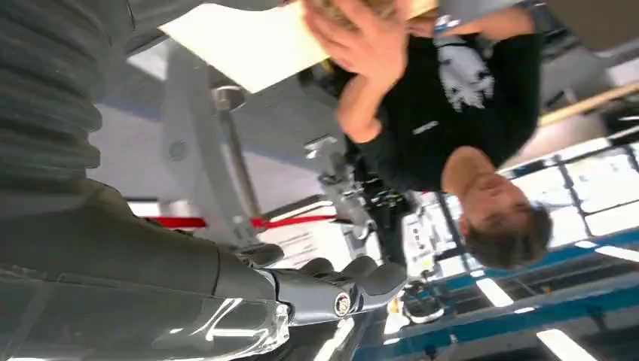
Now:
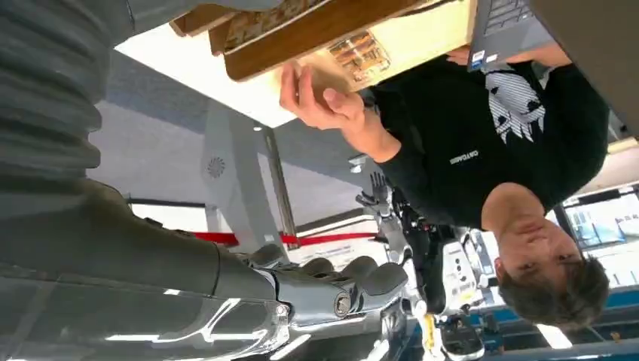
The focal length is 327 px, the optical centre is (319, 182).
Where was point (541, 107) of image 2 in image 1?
[489, 77]
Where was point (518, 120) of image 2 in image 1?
[469, 90]
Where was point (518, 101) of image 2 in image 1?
[468, 71]
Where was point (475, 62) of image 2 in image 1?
[439, 26]
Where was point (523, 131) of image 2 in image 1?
[473, 100]
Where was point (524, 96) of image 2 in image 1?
[474, 67]
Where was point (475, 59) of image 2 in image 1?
[438, 23]
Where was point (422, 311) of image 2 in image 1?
hidden
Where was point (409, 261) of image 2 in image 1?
[373, 234]
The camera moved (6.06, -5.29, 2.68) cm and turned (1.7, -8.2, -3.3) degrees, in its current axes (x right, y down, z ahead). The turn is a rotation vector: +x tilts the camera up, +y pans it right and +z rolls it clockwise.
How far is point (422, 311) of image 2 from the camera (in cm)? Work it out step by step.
In image 1: hidden, so can't triangulate
Depth ≈ 174.0 cm
